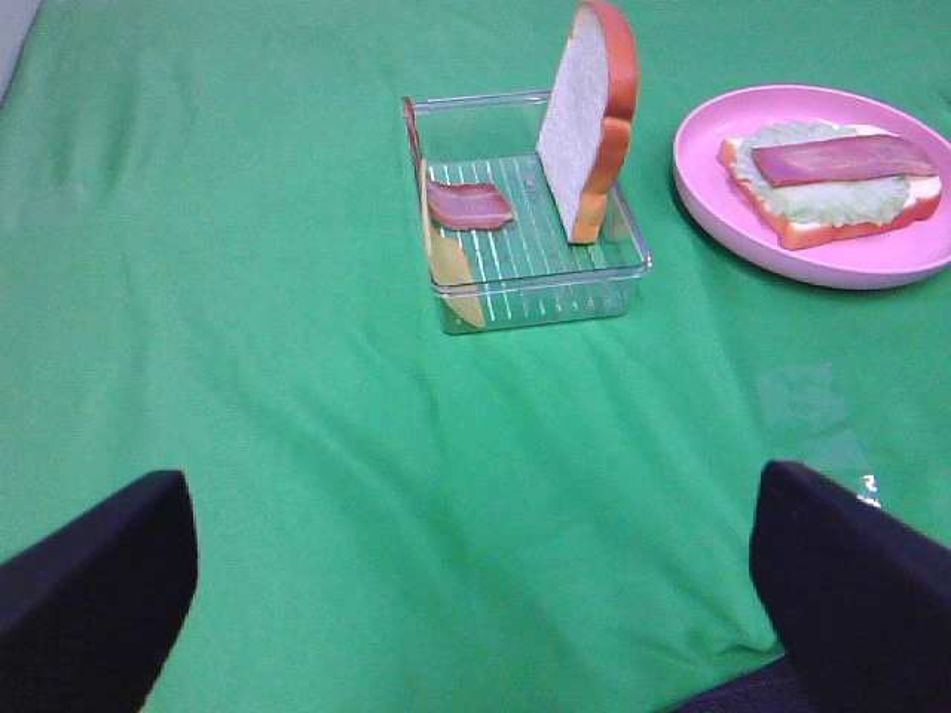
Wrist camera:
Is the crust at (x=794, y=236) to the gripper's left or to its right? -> I'd say right.
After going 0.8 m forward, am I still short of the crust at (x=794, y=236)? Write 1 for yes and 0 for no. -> 0
